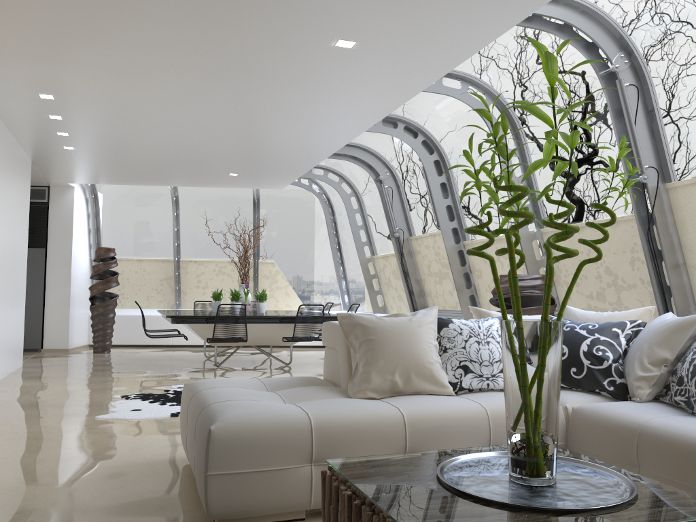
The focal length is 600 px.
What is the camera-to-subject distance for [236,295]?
29.0 ft

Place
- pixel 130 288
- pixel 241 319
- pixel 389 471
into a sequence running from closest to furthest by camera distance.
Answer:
pixel 389 471 < pixel 241 319 < pixel 130 288

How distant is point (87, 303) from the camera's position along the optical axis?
37.5ft

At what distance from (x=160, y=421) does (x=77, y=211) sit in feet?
23.6

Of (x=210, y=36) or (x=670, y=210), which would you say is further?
(x=670, y=210)

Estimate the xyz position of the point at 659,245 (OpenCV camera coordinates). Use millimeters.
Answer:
(2535, -124, 4902)

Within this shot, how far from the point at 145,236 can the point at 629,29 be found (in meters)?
9.57

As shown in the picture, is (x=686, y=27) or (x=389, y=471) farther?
(x=686, y=27)

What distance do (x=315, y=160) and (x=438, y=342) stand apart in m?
5.30

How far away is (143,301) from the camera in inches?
474

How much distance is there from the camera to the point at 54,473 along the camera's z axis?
3.39 meters

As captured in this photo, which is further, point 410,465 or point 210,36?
point 210,36

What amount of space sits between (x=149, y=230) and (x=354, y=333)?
9.28 m

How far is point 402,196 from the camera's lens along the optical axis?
9006 millimetres

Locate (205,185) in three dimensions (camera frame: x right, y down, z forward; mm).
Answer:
(-2459, -1297, 10408)

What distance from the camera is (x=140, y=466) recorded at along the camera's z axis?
140 inches

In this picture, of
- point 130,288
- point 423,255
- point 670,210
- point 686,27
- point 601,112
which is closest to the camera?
point 686,27

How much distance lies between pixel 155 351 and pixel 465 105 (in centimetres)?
722

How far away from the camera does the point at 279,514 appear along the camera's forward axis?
2686mm

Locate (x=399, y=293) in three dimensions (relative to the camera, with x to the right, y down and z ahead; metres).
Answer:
(0.85, 0.53, 9.93)

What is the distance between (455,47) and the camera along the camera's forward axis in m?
4.55

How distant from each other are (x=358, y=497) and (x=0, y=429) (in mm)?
3725

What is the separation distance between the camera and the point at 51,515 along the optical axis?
275cm
